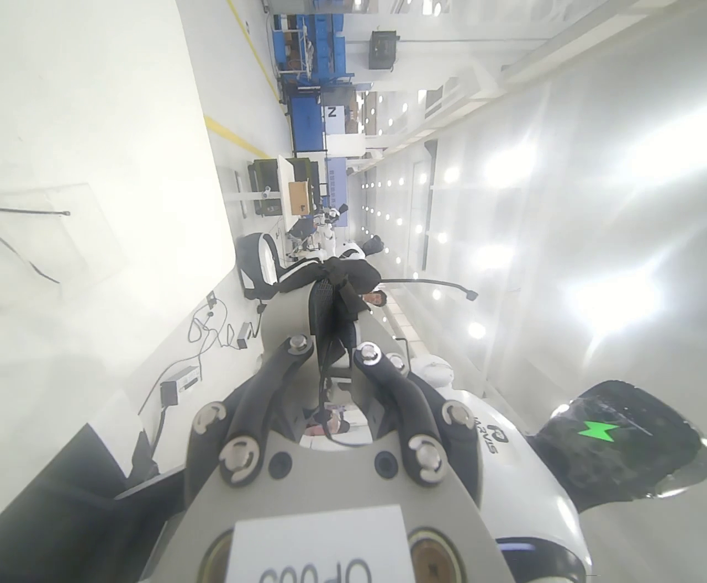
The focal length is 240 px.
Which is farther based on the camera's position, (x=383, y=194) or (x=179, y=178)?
(x=383, y=194)

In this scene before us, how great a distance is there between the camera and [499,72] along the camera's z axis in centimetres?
417.6

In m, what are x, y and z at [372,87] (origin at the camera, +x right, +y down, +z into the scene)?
(0.706, -4.374, 5.333)

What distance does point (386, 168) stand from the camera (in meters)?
6.45

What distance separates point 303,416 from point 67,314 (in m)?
0.32

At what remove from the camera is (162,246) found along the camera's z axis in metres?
0.41

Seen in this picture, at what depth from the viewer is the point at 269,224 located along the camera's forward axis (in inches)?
140.64

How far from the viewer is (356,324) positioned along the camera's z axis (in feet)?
0.36

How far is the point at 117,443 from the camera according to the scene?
653 millimetres

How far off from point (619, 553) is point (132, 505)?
4.36m

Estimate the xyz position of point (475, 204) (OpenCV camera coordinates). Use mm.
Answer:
(2566, -1615, 4670)

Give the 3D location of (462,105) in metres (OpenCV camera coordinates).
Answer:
(2.344, -3.527, 4.712)

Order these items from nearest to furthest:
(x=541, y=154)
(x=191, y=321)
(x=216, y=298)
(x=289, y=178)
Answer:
(x=191, y=321)
(x=216, y=298)
(x=289, y=178)
(x=541, y=154)

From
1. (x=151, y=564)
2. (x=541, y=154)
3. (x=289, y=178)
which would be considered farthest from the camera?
(x=541, y=154)

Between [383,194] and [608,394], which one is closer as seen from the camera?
[608,394]

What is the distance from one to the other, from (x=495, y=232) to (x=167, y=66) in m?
4.89

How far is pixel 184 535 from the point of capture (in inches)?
1.96

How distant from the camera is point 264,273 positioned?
7.388 ft

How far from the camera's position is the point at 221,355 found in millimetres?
2024

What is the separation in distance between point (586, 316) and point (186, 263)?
4253 mm

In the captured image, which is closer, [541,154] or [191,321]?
[191,321]

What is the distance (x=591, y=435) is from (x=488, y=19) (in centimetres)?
571.3

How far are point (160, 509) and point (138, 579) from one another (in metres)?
0.11
